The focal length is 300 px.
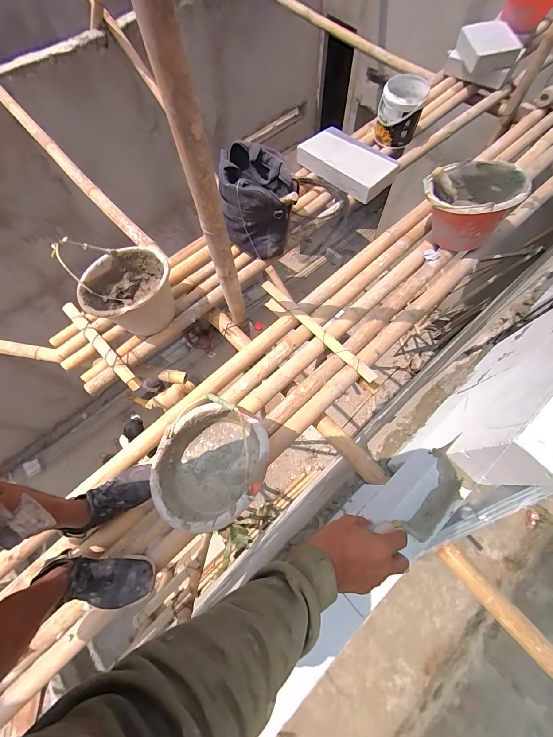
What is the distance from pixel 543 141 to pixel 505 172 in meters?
0.88

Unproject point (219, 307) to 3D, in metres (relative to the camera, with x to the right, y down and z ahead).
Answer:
(-0.221, -0.235, 1.151)

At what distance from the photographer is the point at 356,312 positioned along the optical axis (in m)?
1.09

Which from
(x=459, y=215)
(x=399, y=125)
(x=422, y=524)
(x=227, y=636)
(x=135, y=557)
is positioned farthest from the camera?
(x=399, y=125)

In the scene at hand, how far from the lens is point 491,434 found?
47.4 cm

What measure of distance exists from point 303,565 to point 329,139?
1625 millimetres

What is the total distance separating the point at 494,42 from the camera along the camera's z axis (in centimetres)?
143.3

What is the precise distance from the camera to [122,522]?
0.86 meters

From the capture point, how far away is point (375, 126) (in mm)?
1455

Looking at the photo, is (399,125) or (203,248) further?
(399,125)

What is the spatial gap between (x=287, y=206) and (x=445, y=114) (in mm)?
1439

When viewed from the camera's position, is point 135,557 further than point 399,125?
No

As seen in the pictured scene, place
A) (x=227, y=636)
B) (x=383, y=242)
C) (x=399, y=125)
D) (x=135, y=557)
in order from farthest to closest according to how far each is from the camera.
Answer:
(x=399, y=125), (x=383, y=242), (x=135, y=557), (x=227, y=636)

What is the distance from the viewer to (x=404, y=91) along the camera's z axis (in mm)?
1325

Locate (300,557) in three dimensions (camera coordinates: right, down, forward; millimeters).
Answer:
(29, 235, 371)

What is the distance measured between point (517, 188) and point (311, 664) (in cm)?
138.8

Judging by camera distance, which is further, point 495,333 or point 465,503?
point 495,333

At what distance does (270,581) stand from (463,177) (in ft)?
4.52

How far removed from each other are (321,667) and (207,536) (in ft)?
5.74

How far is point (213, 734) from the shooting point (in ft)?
0.73

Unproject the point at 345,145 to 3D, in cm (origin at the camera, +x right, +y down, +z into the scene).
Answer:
(30.1, -97.3, 130.4)

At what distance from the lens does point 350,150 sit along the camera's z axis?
4.165ft

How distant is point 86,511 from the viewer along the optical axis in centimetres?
77.2
